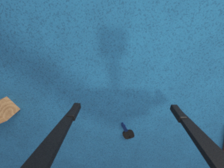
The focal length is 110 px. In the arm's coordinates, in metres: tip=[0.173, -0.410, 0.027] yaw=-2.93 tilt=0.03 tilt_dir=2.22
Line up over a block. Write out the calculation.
Block: at (5, 109)
Going straight down, the gripper lands at: (123, 85)
Error right in the picture: about -0.177 m
Error up in the picture: about -0.036 m
Picture right, in the arm's axes = (cos(yaw), sin(yaw)) = (cos(-2.93), sin(-2.93)) = (-0.978, -0.210)
Picture up, in the arm's axes = (-sin(yaw), cos(yaw)) = (0.210, -0.978)
Move = error right * picture right + error up * picture up = -0.177 * (-0.978, -0.210) + (-0.036) * (0.210, -0.978) = (0.166, 0.072) m
Goal = tip + move = (0.173, -0.410) + (0.166, 0.072) = (0.339, -0.338) m
Length of the move = sqrt(0.166^2 + 0.072^2) = 0.181 m
Lined up already (within 0.02 m)? 0.181 >= 0.02, so no
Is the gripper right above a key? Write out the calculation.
Key: at (127, 132)
Going straight down, the gripper lands at: (123, 85)
Error right in the picture: about 0.013 m
Error up in the picture: about -0.099 m
Picture right, in the arm's axes = (cos(yaw), sin(yaw)) = (cos(-2.93), sin(-2.93)) = (-0.978, -0.210)
Picture up, in the arm's axes = (-sin(yaw), cos(yaw)) = (0.210, -0.978)
Move = error right * picture right + error up * picture up = 0.013 * (-0.978, -0.210) + (-0.099) * (0.210, -0.978) = (-0.034, 0.094) m
Goal = tip + move = (0.173, -0.410) + (-0.034, 0.094) = (0.139, -0.316) m
Length of the move = sqrt((-0.034)^2 + 0.094^2) = 0.100 m
Lined up (within 0.02 m)? 0.100 >= 0.02, so no
